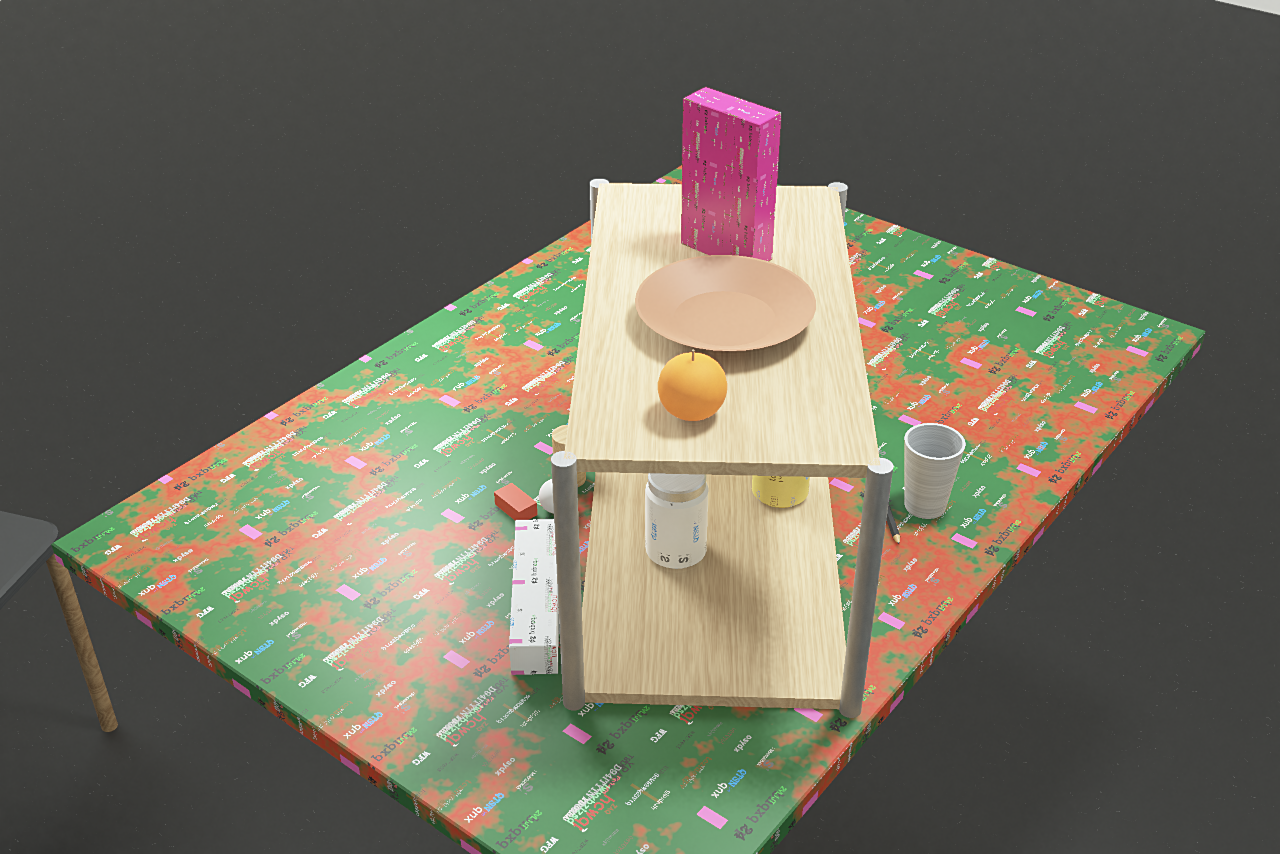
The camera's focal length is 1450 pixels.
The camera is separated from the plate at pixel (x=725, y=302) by 4.7 ft.
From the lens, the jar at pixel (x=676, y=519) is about 5.0 ft away.
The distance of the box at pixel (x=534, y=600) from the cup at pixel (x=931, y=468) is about 1.5 ft.
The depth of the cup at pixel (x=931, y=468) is 5.2 ft.
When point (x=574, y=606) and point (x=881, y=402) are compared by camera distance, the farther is point (x=881, y=402).
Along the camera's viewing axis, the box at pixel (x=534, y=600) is 4.9 ft out.
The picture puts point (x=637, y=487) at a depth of 5.5 ft.
